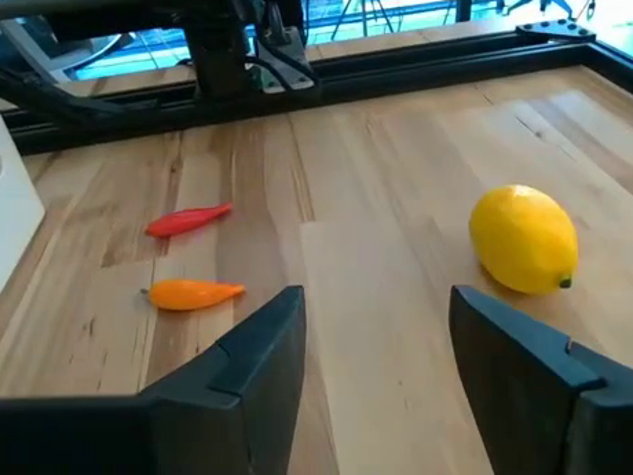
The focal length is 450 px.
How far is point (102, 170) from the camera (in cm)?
38.5
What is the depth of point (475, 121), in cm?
39.1
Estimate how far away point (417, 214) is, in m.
0.302
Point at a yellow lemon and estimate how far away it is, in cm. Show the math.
Pixel: (523, 236)
Edges: (510, 184), (537, 292)
Apparent span = sqrt((537 - 510)**2 + (292 - 184)**2) = 111 px
True span ~ 5.9 cm
Distance from the camera = focal length * true span / apparent span = 450 * 5.9 / 111 = 23.9 cm
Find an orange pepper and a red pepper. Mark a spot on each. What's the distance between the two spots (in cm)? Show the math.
Orange pepper: at (178, 295), depth ~ 25.0 cm
Red pepper: at (178, 222), depth ~ 30.3 cm
Offset across the image ~ 4.6 cm
Depth offset = 30.3 - 25.0 = 5.3 cm
Straight-line distance = sqrt(offset across the image**2 + depth offset**2) = sqrt(4.6**2 + 5.3**2) = 7.0 cm
